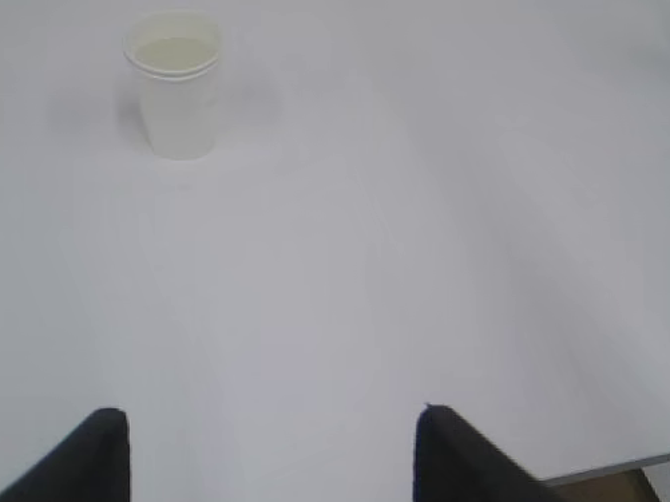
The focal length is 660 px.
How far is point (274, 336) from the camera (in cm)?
41.4
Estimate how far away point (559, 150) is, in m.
0.53
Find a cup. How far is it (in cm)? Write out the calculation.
Location: (173, 44)
Endpoints: (172, 11), (172, 158)
Size in the image = 158 - 11 = 147 px
Real size ≈ 10.4 cm
Depth = focal length * real size / size in the image = 660 * 10.4 / 147 = 46.7 cm
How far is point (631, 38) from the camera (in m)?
0.62
